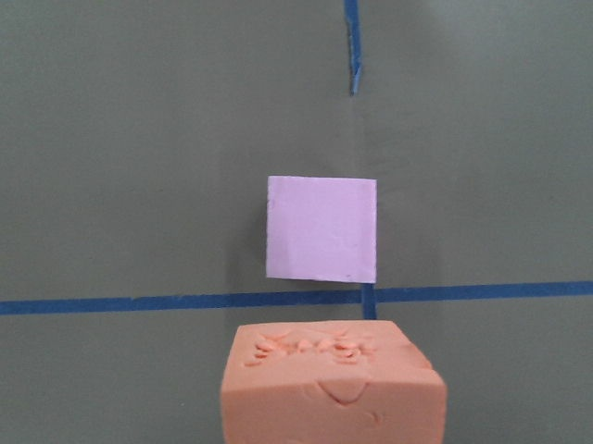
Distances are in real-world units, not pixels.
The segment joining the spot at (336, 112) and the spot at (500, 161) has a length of 0.120 metres.
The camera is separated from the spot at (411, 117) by 0.304 metres.
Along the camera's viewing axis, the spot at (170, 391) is 0.300 metres out.
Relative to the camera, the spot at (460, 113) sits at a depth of 0.304 metres.
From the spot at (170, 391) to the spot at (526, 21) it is 0.363 metres.
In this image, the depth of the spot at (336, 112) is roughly 0.305 metres.
